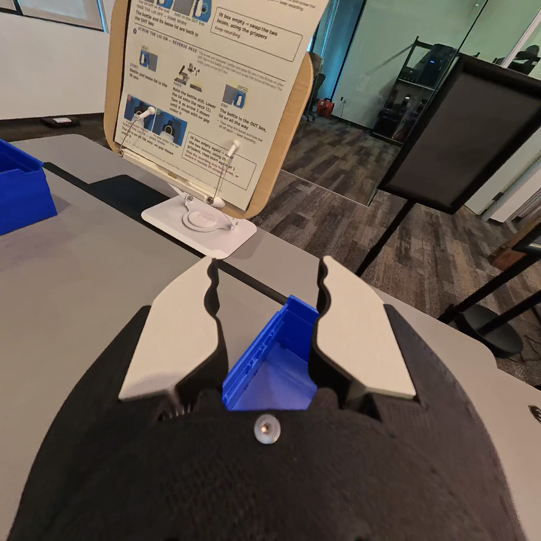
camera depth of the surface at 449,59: 14.3 feet.
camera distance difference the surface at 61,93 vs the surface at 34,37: 1.0 feet.
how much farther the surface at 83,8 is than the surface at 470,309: 2.0 feet.
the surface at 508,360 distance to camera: 4.7 feet.
